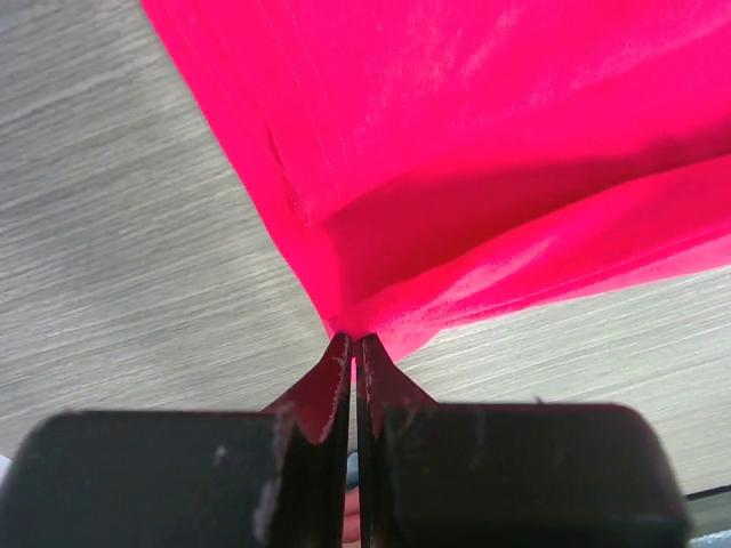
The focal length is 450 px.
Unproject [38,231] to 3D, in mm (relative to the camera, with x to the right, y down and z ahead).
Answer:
(-122, -17, 165)

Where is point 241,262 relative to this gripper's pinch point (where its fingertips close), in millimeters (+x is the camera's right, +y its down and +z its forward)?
(-48, -24, 36)

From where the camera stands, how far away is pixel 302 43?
0.432ft

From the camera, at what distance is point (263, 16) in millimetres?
127

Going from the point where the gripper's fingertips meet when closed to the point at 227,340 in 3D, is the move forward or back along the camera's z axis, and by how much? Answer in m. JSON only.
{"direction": "forward", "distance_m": 0.064}

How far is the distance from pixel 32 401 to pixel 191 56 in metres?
0.194

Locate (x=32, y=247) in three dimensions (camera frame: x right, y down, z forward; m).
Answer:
(-0.127, -0.011, 0.168)

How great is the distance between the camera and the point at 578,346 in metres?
0.252

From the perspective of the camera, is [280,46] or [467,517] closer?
[467,517]

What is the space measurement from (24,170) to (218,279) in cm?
7.6

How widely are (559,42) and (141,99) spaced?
0.440 ft

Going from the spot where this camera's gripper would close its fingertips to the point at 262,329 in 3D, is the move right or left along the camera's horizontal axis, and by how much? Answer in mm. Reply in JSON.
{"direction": "left", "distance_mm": 46}

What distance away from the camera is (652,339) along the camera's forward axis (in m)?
0.258

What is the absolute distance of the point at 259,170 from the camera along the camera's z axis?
15.8cm

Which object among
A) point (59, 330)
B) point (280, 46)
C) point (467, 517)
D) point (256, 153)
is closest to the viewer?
point (467, 517)

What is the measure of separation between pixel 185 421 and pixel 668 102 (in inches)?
7.67

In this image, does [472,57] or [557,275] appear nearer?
[472,57]

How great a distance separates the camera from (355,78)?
13.9cm

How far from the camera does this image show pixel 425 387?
258 mm

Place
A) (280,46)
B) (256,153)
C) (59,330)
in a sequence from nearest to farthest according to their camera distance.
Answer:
(280,46) < (256,153) < (59,330)

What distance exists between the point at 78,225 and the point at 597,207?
0.203 m

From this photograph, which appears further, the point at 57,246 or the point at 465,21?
the point at 57,246

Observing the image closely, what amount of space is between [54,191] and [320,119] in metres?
0.098

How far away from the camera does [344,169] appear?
0.157 meters

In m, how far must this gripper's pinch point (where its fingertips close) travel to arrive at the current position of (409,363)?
0.100

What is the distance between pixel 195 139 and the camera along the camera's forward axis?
0.151 metres

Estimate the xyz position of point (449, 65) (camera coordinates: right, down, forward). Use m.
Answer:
(0.026, -0.067, 0.142)
